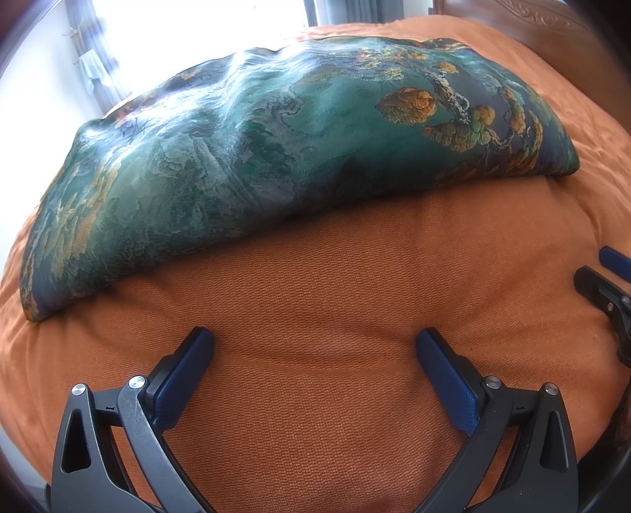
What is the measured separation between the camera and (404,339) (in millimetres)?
120

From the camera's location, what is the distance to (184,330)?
13.2 cm

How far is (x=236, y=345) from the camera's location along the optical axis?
0.411 ft

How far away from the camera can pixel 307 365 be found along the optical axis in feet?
0.38

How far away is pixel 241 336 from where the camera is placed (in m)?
0.13

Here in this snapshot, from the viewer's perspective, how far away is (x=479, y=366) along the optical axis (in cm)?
9.8

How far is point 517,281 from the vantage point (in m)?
0.12

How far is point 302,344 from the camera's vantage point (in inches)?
4.85

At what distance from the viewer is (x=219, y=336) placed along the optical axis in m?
0.13
